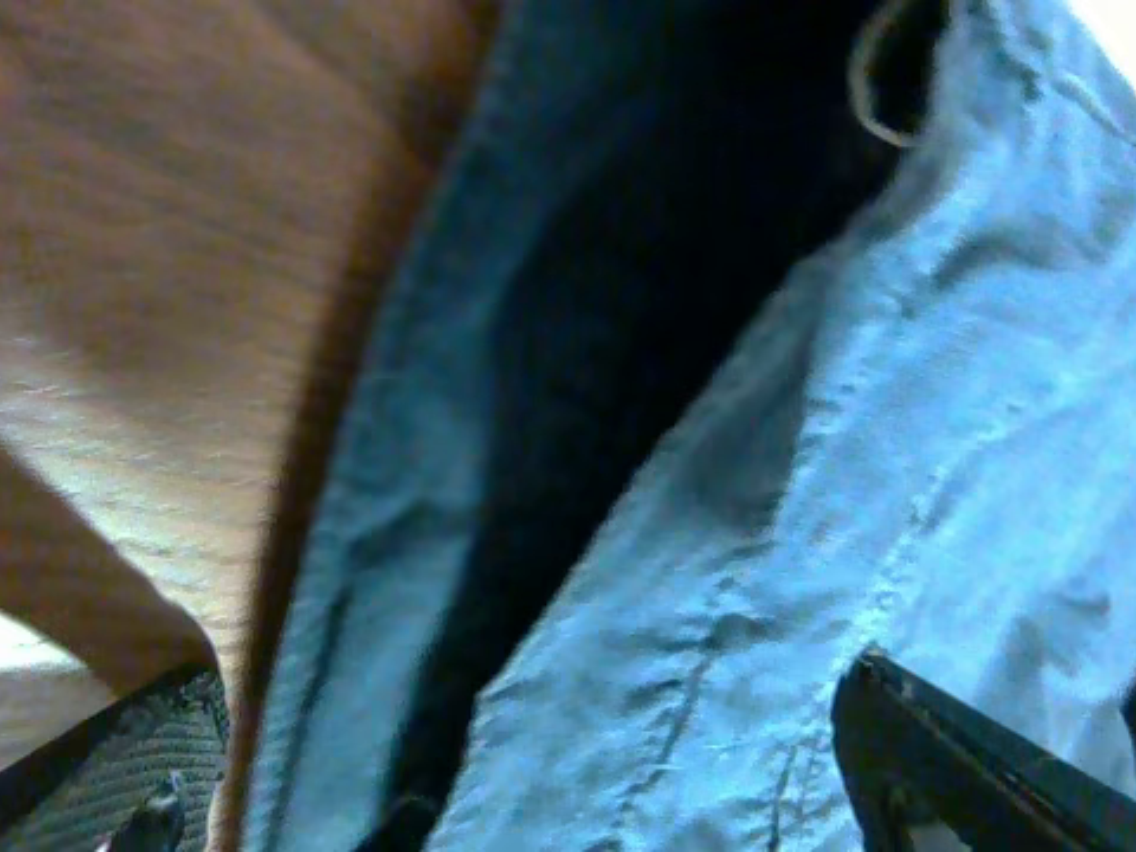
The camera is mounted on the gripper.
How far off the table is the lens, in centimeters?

The camera is at 8.3 cm.

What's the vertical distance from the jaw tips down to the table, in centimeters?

I'd estimate 2.4 cm.

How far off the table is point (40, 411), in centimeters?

Its height is 0.0 cm.

